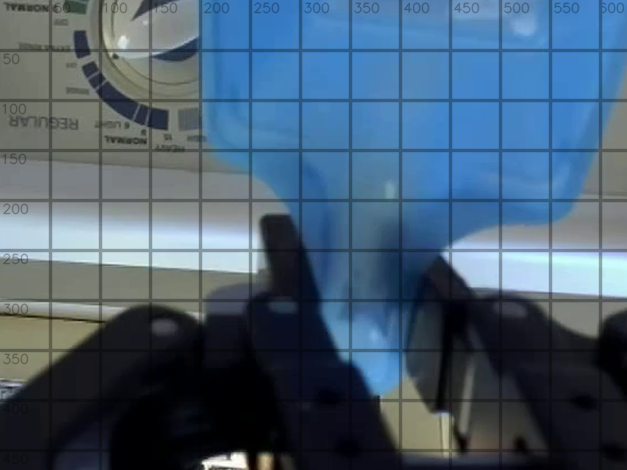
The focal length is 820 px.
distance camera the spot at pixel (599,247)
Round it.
38 centimetres.
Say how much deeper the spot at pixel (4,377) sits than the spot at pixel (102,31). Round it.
24 centimetres.
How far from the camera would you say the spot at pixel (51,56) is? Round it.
34 centimetres.
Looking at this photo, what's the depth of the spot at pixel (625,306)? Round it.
45 centimetres.
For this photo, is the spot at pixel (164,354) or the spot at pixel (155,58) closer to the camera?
The spot at pixel (164,354).
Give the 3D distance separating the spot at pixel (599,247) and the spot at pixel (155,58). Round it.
21 centimetres.
